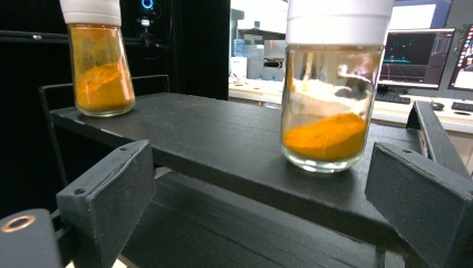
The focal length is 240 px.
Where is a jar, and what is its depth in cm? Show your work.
Location: (337, 30)
Edges: (285, 81), (375, 87)
Span in pixels = √((375 − 285)² + (87 − 81)²) = 90 px
Physical span ≈ 5.0 cm
Distance = focal length × physical span ÷ span in pixels = 240 × 5.0 ÷ 90 = 13.3 cm
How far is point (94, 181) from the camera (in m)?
0.07
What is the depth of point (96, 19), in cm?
23.7
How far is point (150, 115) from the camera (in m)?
0.27
